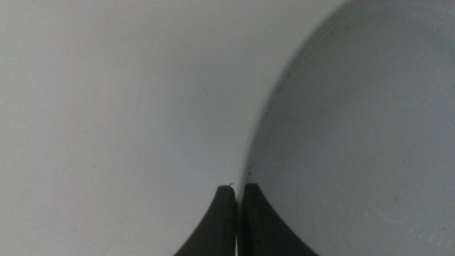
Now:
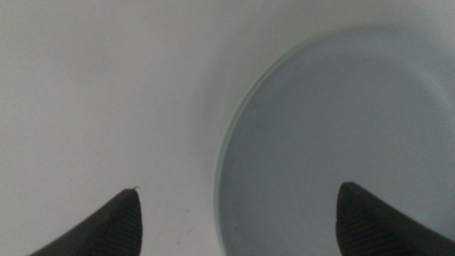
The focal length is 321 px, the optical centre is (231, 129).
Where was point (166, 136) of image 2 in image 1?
[195, 125]
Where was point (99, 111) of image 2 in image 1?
[130, 97]
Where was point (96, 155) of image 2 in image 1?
[125, 142]
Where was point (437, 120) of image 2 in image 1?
out of view
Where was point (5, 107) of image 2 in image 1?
[35, 90]
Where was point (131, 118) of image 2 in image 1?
[161, 105]
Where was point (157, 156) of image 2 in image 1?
[186, 145]
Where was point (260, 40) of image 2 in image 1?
[294, 31]
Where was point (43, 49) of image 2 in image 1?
[75, 31]
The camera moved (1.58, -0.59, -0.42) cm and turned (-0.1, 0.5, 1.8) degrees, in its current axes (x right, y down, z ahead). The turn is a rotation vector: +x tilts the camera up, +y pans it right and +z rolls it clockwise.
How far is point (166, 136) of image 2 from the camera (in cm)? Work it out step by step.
In image 1: (195, 125)
Lens distortion: small
Corrected for the turn = (195, 125) rotated by (0.1, -0.5, -1.8) degrees = (192, 126)
Shift in x = 192 - 166 = 26 px
Pixels from centre = 192 - 231 = -39 px
Depth = (focal length · move right - pixels from centre · move ahead) / shift = (321 · 1.58 - (-39) · (-0.42)) / 26 = (507.18 - 16.38) / 26 = 490.8 / 26 = 18.9 cm
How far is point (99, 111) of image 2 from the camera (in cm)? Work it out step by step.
In image 1: (130, 97)
Lens distortion: small
Corrected for the turn = (130, 97) rotated by (0.1, -0.5, -1.8) degrees = (126, 100)
Shift in x = 126 - 99 = 27 px
Pixels from centre = 126 - 231 = -105 px
Depth = (focal length · move right - pixels from centre · move ahead) / shift = (321 · 1.58 - (-105) · (-0.42)) / 27 = (507.18 - 44.1) / 27 = 463.08 / 27 = 17.2 cm
